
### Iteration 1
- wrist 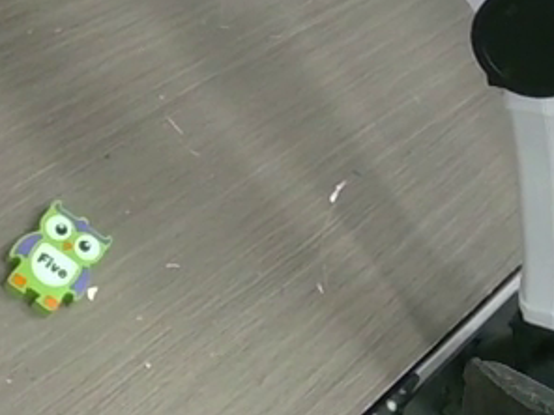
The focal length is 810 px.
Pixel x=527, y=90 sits 0.444 m from the camera.

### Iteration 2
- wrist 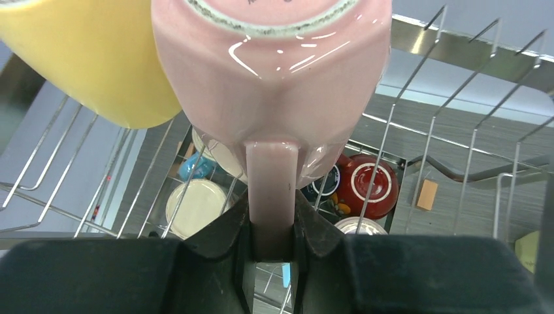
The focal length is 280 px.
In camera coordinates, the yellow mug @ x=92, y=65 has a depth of 0.138 m.
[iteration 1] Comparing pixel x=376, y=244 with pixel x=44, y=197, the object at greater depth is pixel x=376, y=244.
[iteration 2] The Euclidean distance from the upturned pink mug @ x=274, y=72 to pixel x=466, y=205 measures 0.563 m.

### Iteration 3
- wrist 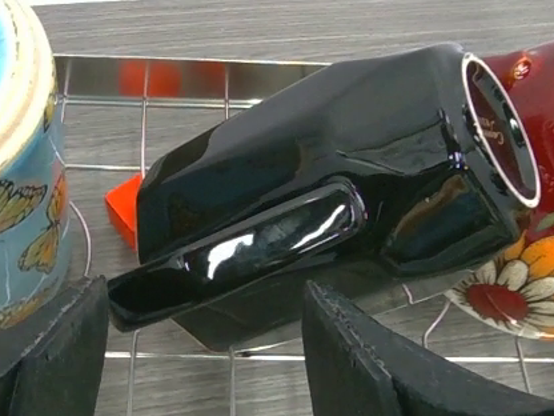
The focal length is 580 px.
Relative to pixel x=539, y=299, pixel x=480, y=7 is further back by 0.192 m.
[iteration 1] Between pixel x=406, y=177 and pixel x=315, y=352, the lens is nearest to pixel x=315, y=352.
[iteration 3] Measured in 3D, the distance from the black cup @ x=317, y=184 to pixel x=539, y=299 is 0.105 m.
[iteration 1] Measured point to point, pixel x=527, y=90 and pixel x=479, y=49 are 0.036 m apart.
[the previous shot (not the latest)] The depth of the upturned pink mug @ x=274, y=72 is 0.076 m.
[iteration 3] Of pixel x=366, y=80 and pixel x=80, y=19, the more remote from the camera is pixel x=80, y=19.
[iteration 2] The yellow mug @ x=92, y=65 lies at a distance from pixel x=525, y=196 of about 0.667 m.
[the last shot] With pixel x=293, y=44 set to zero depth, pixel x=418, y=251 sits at -0.210 m.
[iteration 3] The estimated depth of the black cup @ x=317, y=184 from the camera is 0.153 m.
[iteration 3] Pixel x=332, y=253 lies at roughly 0.154 m from the camera.
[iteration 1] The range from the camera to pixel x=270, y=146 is 0.674 m.
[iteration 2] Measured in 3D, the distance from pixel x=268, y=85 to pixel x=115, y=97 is 0.124 m.
